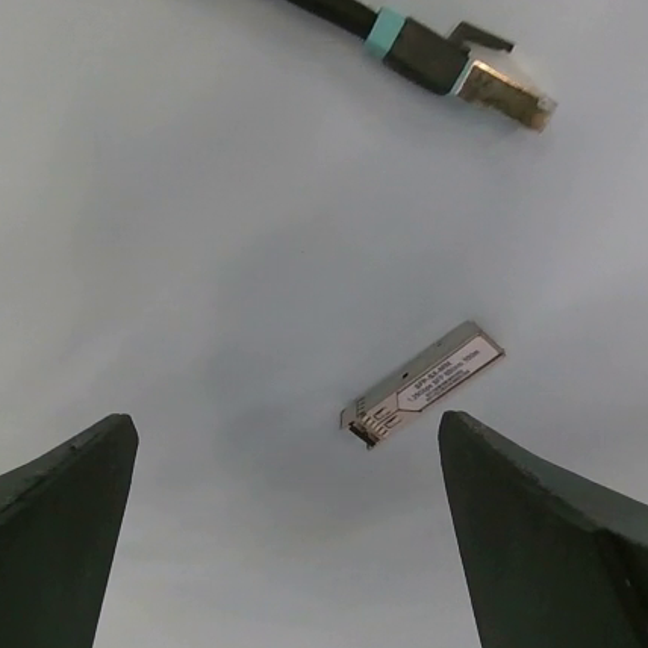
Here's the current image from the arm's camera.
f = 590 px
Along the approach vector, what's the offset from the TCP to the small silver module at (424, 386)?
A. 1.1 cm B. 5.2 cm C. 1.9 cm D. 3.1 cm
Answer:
D. 3.1 cm
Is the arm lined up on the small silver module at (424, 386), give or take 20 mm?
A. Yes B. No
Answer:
B. No
